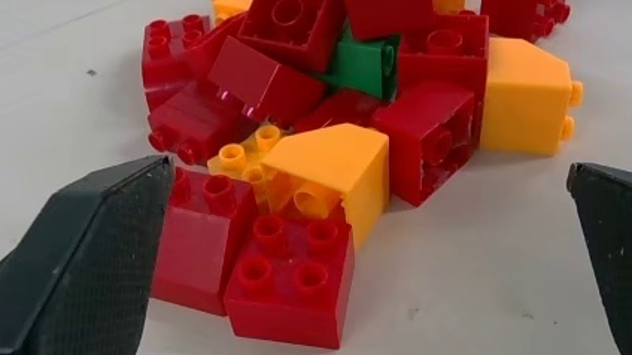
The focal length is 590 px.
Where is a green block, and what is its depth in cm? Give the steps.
Pixel: (362, 66)
Opposite edges: (336, 54), (395, 69)
Size in the image = sqrt((395 - 336)^2 + (69 - 54)^2) = 61 px
Real size ≈ 2.2 cm
Distance = focal length * real size / size in the image = 590 * 2.2 / 61 = 21.3 cm
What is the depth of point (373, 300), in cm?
15.8
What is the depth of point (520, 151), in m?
0.204
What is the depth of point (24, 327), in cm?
5.7
